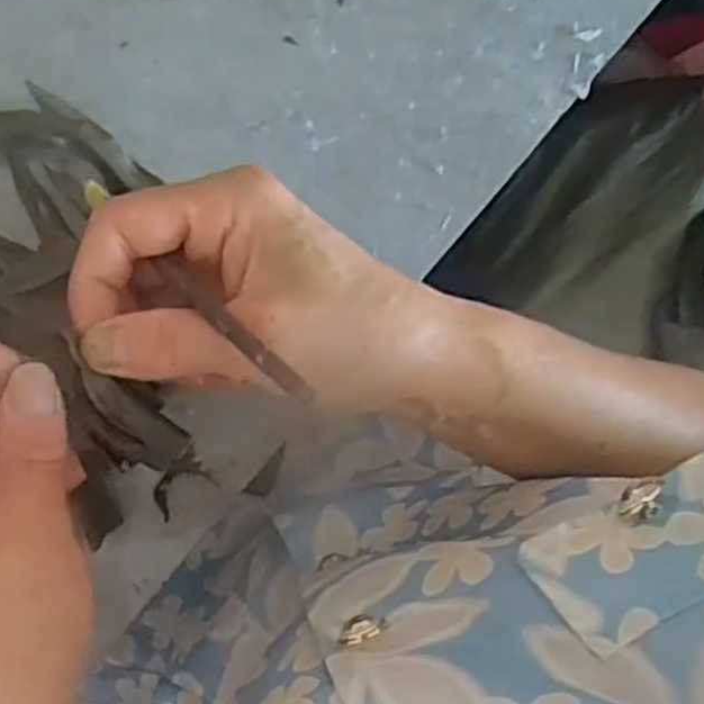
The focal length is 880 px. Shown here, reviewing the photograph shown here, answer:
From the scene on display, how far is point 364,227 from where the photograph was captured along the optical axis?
1.425 ft

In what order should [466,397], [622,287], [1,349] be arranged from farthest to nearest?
[622,287]
[466,397]
[1,349]

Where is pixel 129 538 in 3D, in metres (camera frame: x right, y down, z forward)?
(-0.106, 0.089, 0.403)

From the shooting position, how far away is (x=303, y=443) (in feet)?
1.799

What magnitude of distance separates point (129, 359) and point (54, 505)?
0.166ft

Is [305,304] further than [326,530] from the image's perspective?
No

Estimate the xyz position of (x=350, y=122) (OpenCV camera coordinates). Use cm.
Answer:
(-0.2, -10.6, 42.9)

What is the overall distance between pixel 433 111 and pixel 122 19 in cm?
15.0

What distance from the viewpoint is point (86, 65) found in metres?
0.405

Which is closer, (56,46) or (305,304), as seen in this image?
(305,304)

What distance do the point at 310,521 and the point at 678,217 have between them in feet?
2.374

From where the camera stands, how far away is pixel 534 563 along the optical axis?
0.269 m

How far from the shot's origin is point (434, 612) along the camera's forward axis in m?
0.284

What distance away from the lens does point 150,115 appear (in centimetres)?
41.2

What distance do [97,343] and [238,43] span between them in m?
0.209

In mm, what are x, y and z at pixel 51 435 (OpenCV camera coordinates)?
(-93, 26, 263)

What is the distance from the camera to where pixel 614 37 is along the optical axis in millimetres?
454

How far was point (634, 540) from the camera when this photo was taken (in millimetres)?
269

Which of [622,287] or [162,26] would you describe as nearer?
[162,26]

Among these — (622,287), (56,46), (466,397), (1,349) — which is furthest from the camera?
(622,287)

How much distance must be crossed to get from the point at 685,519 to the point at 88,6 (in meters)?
0.331

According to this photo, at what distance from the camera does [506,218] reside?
1022mm

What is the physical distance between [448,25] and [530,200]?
59.8cm
